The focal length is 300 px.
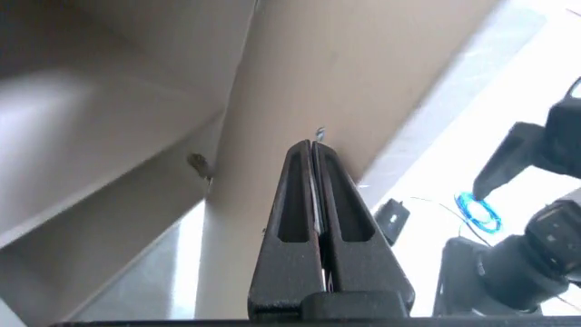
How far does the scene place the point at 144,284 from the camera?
673 millimetres

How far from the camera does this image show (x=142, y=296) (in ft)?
2.165

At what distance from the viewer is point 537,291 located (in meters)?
0.344
